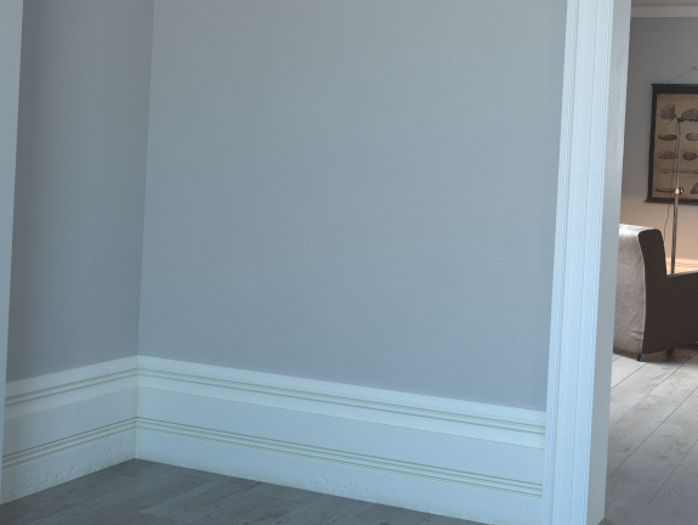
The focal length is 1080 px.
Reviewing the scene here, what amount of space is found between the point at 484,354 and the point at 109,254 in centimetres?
134

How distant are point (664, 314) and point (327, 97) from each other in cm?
349

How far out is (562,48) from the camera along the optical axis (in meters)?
3.16

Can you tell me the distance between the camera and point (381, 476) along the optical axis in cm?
347

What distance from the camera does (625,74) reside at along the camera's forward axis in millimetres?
3269

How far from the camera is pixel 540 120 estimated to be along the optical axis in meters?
3.21

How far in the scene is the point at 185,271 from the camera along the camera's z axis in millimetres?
3831

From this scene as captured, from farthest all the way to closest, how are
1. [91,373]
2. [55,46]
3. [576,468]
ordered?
[91,373], [55,46], [576,468]

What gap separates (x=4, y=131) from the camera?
290 cm

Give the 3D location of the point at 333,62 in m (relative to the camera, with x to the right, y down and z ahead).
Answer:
(-0.05, -0.66, 3.52)

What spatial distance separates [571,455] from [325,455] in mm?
819

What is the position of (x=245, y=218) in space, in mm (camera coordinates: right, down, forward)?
(-350, -153, 3705)

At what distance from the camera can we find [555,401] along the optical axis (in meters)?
3.20

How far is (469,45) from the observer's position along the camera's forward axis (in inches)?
130

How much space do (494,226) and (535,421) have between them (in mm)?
599

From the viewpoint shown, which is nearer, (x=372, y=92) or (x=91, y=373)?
(x=372, y=92)

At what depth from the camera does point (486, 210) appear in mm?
3305

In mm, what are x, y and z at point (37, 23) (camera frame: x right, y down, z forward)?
(-959, -736, 3345)

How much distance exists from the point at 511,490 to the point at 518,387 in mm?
308

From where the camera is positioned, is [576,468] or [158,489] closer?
[576,468]

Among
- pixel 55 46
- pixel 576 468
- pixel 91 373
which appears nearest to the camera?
pixel 576 468

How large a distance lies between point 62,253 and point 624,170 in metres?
7.64

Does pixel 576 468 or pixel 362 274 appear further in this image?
pixel 362 274
